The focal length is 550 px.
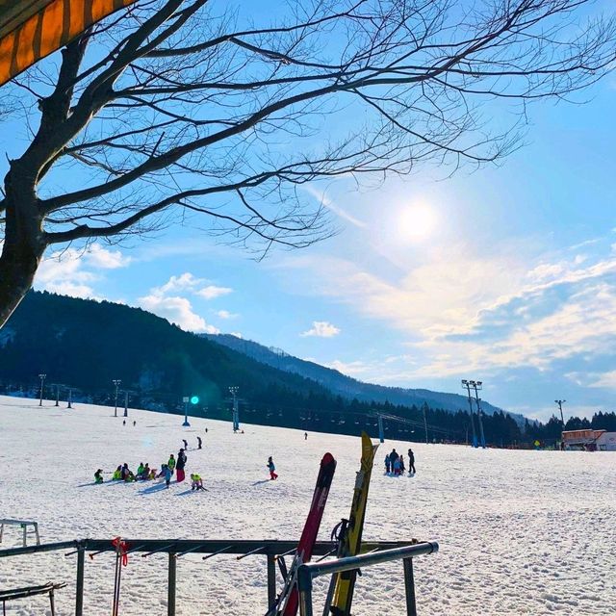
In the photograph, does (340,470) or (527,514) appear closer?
(527,514)

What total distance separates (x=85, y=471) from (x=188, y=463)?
5556mm

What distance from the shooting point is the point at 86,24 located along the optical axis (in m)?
2.49

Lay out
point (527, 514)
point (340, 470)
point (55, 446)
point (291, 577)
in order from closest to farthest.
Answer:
point (291, 577)
point (527, 514)
point (340, 470)
point (55, 446)

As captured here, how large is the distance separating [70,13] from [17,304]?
8.03 ft

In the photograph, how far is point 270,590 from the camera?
564 centimetres

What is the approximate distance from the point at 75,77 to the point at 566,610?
28.1 ft

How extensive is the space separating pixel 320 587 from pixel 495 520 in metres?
8.72

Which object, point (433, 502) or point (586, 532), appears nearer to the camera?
point (586, 532)

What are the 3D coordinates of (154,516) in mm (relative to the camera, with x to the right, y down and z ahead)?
(-4352, 5907, 15633)

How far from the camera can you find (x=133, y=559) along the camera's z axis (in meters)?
10.1

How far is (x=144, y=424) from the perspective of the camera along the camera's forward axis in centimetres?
5800

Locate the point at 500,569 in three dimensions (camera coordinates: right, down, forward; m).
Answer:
(3.37, 4.59, 9.69)

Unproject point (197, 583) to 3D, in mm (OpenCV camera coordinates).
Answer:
(-1689, 4227, 8453)

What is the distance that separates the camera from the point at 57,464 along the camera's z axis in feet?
94.2

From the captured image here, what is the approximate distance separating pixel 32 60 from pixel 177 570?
28.6 feet

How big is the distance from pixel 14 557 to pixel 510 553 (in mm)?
9399

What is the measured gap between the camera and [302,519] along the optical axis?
1507 cm

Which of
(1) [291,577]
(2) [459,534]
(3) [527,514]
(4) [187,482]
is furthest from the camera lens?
(4) [187,482]

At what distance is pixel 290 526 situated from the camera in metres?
13.8

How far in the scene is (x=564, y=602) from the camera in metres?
7.77

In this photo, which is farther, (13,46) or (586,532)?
(586,532)

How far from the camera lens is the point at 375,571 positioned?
30.7 feet
